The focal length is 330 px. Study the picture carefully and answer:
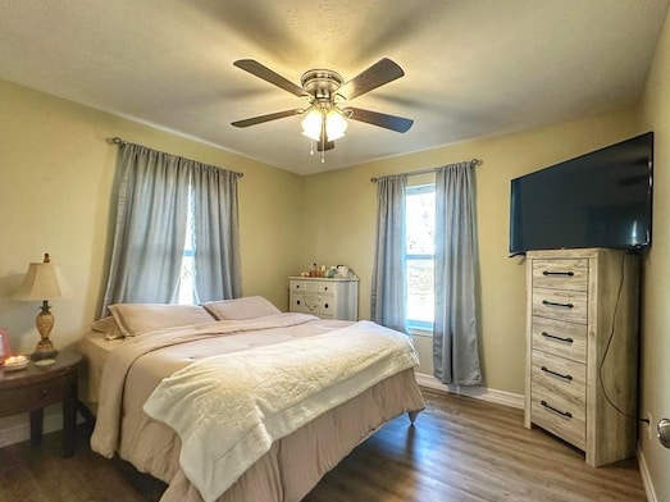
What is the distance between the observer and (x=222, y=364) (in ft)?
5.22

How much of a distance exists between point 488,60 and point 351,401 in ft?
7.30

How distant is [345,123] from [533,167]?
193 cm

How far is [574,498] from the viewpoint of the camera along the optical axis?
1687 millimetres

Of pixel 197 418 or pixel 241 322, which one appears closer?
pixel 197 418

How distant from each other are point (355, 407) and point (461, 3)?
7.27ft

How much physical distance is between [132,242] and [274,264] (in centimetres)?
165

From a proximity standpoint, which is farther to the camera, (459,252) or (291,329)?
(459,252)

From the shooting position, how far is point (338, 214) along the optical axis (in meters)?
4.35

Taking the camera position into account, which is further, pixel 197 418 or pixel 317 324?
pixel 317 324

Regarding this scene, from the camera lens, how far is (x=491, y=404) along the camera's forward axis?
2992mm

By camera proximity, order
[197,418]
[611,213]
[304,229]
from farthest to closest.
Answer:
[304,229] > [611,213] > [197,418]

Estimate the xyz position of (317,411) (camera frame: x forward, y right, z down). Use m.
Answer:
(1.65, -0.08, 0.81)

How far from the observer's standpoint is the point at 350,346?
2.05 meters

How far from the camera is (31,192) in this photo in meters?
2.59

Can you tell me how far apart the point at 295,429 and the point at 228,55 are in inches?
83.7

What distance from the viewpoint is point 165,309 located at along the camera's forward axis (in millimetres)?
2832

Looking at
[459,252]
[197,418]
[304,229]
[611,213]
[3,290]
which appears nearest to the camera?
[197,418]

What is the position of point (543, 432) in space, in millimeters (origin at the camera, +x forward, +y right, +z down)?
(2403, 1627, 1410)

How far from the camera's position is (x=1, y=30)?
201cm

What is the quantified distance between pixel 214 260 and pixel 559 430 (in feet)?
11.1

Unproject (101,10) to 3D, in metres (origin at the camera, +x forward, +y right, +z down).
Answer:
(1.82, -1.15, -1.19)

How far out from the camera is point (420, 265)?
3681 mm
